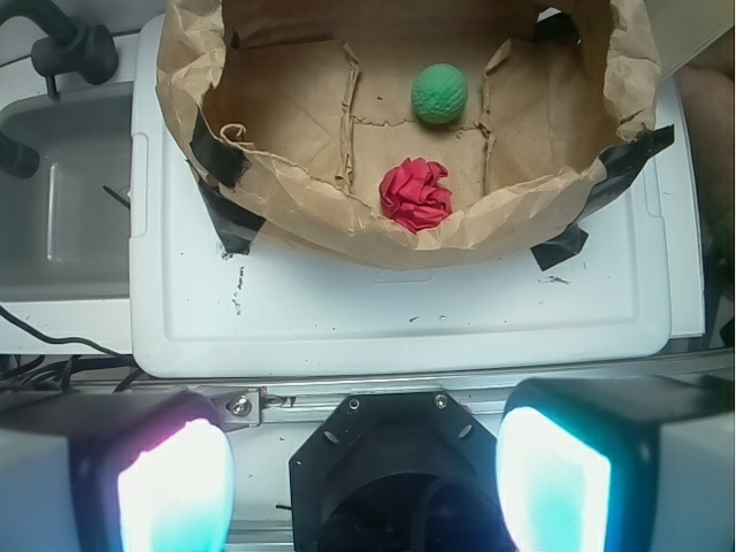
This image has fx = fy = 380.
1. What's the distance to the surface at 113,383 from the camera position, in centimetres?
30.5 centimeters
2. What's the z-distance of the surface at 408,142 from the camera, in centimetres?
28.7 centimeters
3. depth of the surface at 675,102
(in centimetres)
28.4 centimeters
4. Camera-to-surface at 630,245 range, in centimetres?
28.2 centimeters
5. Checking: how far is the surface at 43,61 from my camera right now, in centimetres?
28.0 centimeters
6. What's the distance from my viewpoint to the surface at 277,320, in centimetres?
28.7 centimeters
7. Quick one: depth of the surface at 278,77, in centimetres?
28.3 centimeters
